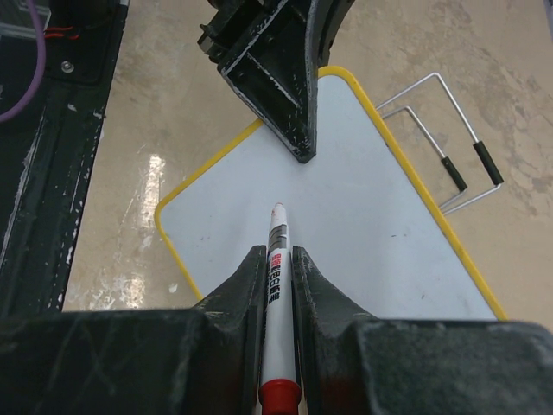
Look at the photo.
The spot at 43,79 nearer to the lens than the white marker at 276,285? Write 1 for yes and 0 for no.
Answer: 0
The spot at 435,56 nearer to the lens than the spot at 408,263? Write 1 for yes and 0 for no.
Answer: 0
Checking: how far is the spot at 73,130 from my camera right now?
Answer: 39.2 centimeters
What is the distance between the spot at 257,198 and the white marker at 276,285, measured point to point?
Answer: 14.3 centimeters
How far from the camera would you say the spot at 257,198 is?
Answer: 25.3 centimeters
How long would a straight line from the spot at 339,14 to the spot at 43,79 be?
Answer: 36.7 centimeters
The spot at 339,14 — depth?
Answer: 22.5 centimeters
